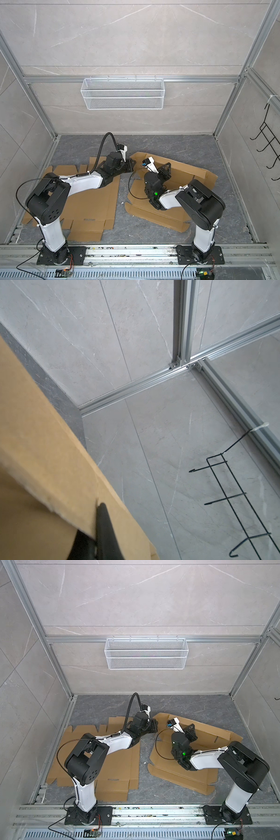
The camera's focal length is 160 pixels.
[request] Tell me the distance between the camera and the black hook rack at (233, 498). Round it.
[reply] 47 centimeters
[request] Need the closer of point (57, 377) and point (199, 426) to the camera.
[reply] point (57, 377)
[request] Compute the depth of point (240, 465) in camera coordinates. Round it.
[reply] 50 centimeters
[request] Camera-to-point (78, 290) range? Round it.
[reply] 32 centimeters
[request] Let me know the depth of point (179, 458). Round it.
[reply] 52 centimeters
[request] What is the Euclidean distance between point (134, 445) and the black hook rack at (233, 498)? Round it.
[reply] 28 centimeters
[request] What's the depth to point (219, 409)? Round it.
[reply] 57 centimeters
[request] I need the actual distance from point (240, 465) to point (219, 409), not the on-screen one. Round it.
[reply] 16 centimeters
